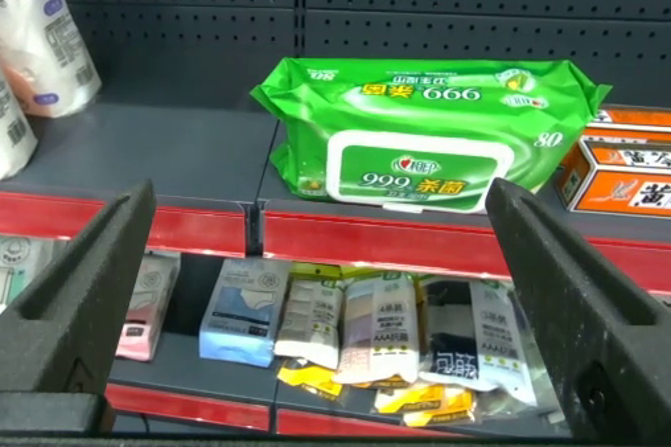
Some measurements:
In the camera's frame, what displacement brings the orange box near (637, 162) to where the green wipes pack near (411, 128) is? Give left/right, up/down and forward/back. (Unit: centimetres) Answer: left: 16.7 cm / up: 1.6 cm / back: 3.6 cm
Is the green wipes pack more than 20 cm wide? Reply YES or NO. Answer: NO
